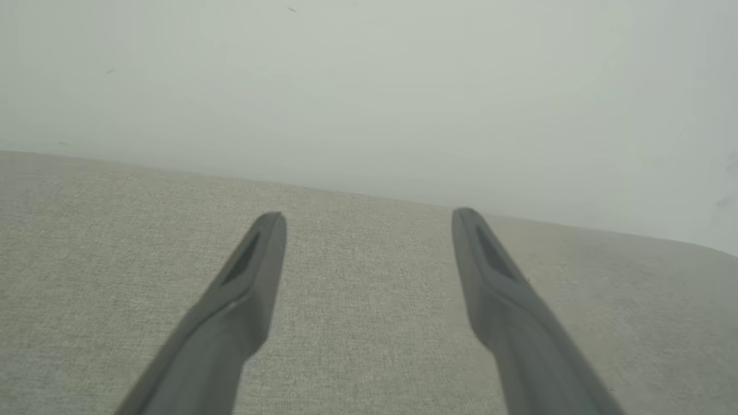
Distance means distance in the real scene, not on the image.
- dist the spot at (356, 229) to the spot at (381, 169)?
- 10.0 inches
- From the spot at (297, 312), how far is the spot at (153, 314)?
- 3.4 inches
- Let me know the depth of the spot at (297, 312).
- 11.4 inches
- Seen from the camera, which is farther off, the spot at (12, 330) or the spot at (55, 237)?
- the spot at (55, 237)
- Tell me the distance from the camera to the spot at (399, 46).
- 21.7 inches
- does the spot at (153, 314) sit closer to the lens than the spot at (381, 169) does
- yep
- The spot at (356, 229) is how far from the camera?
- 15.7 inches
- Say how far the spot at (399, 46) is from the spot at (55, 237).
- 17.0 inches
